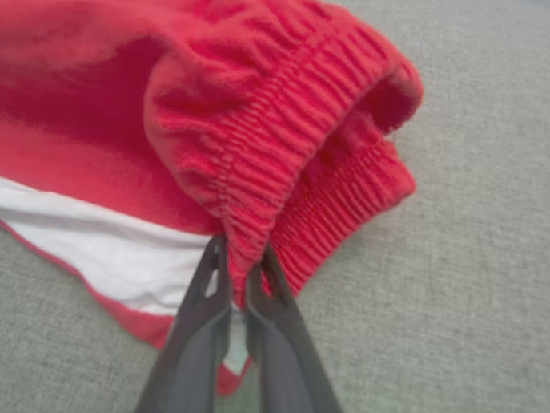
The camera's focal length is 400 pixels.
Camera-to-waistband near (292, 101) range?
A. 10 centimeters B. 17 centimeters
A. 10 centimeters
Any idea how far the surface at (34, 181) is from the waistband near (292, 101)?
A. 20 centimeters B. 4 centimeters C. 9 centimeters
C. 9 centimeters
How far off is the surface at (430, 259) from the surface at (139, 374)?
A. 5 centimeters B. 10 centimeters
B. 10 centimeters
What depth does the camera see the surface at (327, 208) at?
A. 12 centimeters B. 6 centimeters
A. 12 centimeters
how far behind the surface at (70, 321), depth-wise, is the surface at (430, 259) (cm)? No need to be exact.
3 centimeters.
